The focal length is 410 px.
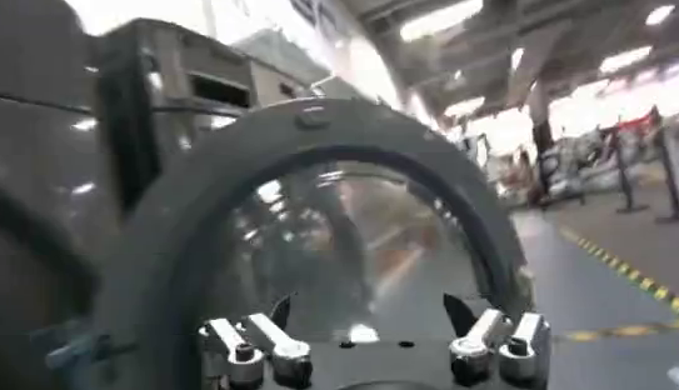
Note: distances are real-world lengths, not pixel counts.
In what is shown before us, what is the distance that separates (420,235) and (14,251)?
0.375 metres

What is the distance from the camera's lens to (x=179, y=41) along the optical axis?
0.647m

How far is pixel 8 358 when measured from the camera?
1.128 ft

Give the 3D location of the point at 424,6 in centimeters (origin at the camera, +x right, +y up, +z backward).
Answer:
(138.0, 303.6, -672.1)

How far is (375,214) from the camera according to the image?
0.439 meters

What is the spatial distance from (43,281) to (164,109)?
0.910 feet

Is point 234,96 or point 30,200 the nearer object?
point 30,200

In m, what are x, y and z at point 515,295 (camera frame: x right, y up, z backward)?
(0.182, -0.104, -0.415)

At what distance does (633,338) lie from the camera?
5.129ft

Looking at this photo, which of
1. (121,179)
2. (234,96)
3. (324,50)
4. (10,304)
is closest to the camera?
(10,304)

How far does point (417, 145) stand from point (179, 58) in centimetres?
41.3

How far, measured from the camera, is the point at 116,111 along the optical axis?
1.871ft

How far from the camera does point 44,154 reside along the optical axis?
42.3cm

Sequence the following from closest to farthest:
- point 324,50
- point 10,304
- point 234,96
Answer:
point 10,304
point 234,96
point 324,50

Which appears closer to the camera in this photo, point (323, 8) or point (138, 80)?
point (138, 80)

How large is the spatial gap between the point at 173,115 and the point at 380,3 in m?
6.173

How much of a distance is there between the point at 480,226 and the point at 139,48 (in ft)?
1.679

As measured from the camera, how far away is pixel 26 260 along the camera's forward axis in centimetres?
36.8

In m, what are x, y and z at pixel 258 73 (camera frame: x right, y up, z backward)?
(-0.173, 0.260, -0.897)

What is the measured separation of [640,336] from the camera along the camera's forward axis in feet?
5.098

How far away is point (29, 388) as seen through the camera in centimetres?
35.1

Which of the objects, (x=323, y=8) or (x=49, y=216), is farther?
(x=323, y=8)

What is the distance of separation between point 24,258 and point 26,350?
79 millimetres
